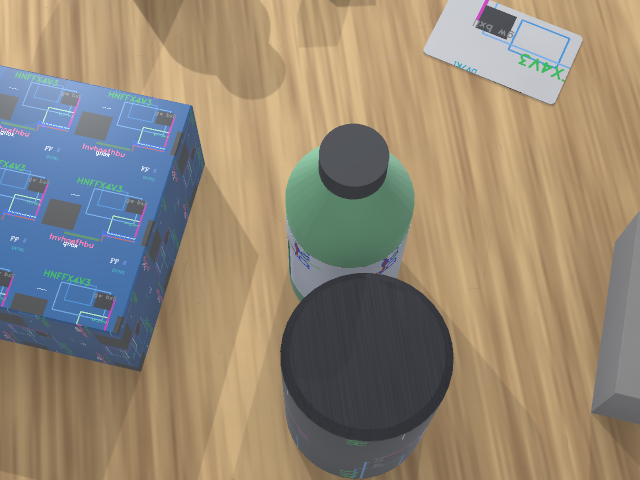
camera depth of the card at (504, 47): 59.9 centimetres.
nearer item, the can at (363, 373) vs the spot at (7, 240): The can at (363, 373).
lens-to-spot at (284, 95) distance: 58.5 centimetres.
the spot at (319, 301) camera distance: 42.0 centimetres.
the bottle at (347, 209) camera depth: 42.6 centimetres.
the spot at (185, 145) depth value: 50.8 centimetres.
